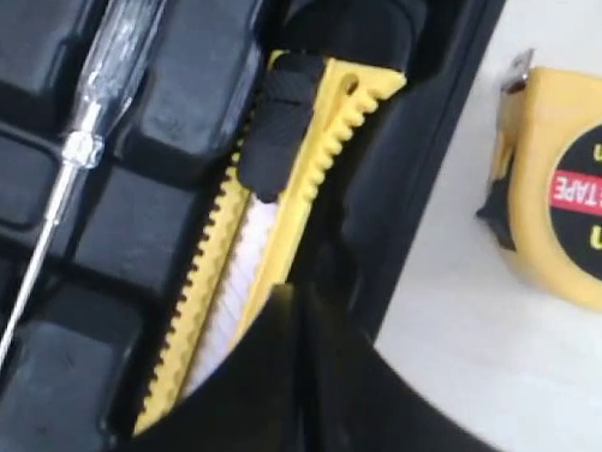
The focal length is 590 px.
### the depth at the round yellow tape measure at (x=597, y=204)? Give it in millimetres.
149 millimetres

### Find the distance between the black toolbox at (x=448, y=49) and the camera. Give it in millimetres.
139 millimetres

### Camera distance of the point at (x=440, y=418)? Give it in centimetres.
7.4 centimetres

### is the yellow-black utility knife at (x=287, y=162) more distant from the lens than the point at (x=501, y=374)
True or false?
false

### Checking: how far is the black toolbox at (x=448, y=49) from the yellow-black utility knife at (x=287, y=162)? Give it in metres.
0.046 metres

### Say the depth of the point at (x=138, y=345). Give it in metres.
0.146 metres

